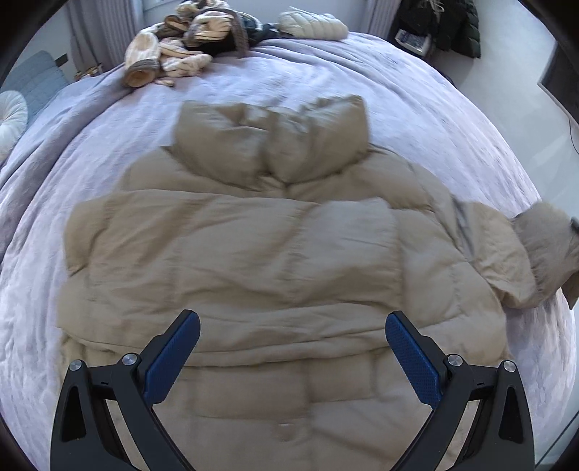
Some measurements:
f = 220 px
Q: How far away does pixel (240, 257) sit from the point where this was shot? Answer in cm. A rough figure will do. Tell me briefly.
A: The camera sees pixel (240, 257) at a depth of 17 cm.
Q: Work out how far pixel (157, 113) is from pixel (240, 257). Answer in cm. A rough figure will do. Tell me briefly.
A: As the crow flies, pixel (157, 113) to pixel (240, 257) is 40 cm.
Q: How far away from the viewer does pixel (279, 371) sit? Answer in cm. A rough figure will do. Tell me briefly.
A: The range from the camera to pixel (279, 371) is 15 cm.
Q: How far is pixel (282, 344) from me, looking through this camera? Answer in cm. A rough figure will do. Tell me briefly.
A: Along the camera's viewing axis, pixel (282, 344) is 15 cm out.
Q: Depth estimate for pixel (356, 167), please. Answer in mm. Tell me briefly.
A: Pixel (356, 167) has a depth from the camera of 229 mm.
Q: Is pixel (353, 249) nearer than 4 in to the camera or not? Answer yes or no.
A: no
